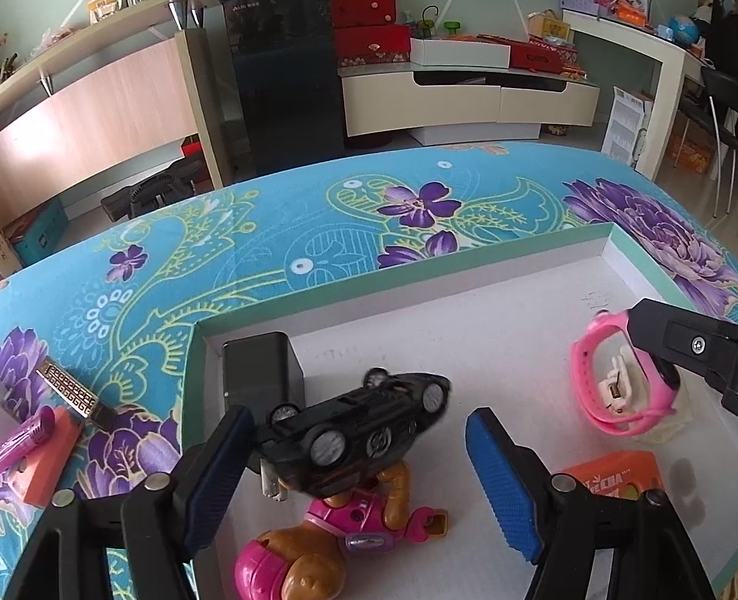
Tell me how far into the scene the point at (188,483) sits, measured from the camera. [inches] Return JSON. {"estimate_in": 2.6}
Compute the norm of the vector from the point at (429,252) to the point at (251,238). [inches] Return JSON. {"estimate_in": 5.2}
Estimate the true distance between the point at (385,120) and the point at (534,420). [inches] Return JSON. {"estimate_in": 49.0}
Which is at less depth: the point at (390,463) or the point at (429,252)? Return JSON. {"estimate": "point at (390,463)"}
Next, the distance between the point at (390,463) and the point at (188,483). [inches] Return JSON. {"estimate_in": 2.8}
Is the point at (604,158) nearer the camera than the point at (385,120), or is it the reverse? Return JSON. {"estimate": "point at (604,158)"}
